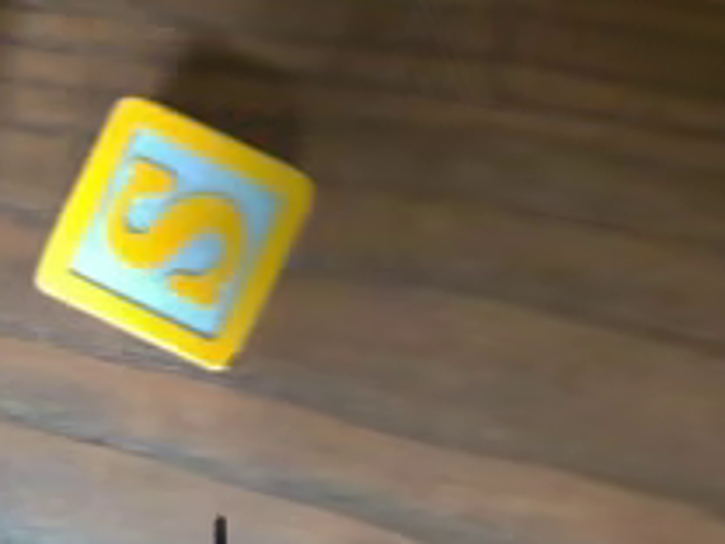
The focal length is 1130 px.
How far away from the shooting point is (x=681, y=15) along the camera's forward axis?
7.76 inches

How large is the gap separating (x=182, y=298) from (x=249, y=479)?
4.4cm

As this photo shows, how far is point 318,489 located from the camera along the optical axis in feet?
0.610

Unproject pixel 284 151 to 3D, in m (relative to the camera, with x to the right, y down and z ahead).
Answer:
(-0.013, -0.020, 0.187)

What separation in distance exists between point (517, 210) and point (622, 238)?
0.018 m

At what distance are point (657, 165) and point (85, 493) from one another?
0.108m

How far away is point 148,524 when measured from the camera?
0.181 meters

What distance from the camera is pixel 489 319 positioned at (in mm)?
191

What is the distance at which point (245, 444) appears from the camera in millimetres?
184

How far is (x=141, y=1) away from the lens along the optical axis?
0.184m

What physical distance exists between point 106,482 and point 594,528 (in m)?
0.080

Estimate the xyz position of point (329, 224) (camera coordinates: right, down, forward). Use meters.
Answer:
(-0.006, -0.008, 0.187)

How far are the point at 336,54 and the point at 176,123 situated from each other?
0.043m

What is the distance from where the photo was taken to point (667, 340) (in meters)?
0.195

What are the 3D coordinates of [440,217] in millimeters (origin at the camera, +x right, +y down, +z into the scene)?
(12, -9, 190)

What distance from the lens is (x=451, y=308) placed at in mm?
190

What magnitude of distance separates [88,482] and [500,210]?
81 millimetres

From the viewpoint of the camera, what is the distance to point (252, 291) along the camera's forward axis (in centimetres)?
15.5
